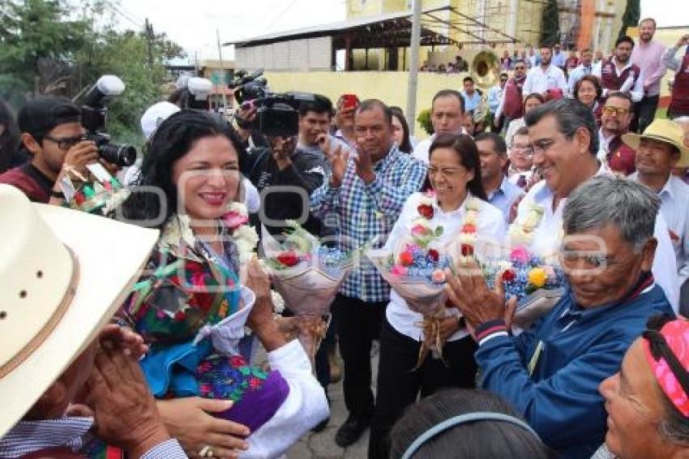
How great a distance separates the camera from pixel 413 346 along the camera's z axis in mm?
2797

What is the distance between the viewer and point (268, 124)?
10.9 ft

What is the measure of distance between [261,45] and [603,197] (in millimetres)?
29926

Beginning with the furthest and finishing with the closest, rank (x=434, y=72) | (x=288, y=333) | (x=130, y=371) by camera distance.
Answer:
(x=434, y=72)
(x=288, y=333)
(x=130, y=371)

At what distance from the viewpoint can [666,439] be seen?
44.9 inches

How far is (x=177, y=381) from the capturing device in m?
1.44

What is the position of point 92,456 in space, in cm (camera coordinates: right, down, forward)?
(-60, 53, 125)

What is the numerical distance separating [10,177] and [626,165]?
4508mm

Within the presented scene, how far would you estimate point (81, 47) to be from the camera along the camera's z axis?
17969 millimetres

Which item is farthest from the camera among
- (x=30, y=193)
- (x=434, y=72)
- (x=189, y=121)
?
(x=434, y=72)

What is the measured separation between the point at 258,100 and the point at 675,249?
282 centimetres

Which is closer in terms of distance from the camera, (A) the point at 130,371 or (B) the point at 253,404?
(A) the point at 130,371

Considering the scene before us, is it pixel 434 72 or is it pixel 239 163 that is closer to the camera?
pixel 239 163

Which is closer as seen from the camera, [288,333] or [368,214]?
[288,333]

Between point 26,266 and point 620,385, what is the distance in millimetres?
1310

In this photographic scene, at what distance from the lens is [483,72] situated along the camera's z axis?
14.7 metres

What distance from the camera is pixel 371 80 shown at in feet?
61.5

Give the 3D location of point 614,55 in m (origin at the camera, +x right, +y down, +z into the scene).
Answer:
(4.54, -2.92, 8.89)

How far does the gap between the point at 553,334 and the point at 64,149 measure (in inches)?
114

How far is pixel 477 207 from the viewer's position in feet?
9.29

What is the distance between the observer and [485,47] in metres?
21.0

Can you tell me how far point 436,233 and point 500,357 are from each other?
0.90 m

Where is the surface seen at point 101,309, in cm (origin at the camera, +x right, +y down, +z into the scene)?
(-48, 16, 104)
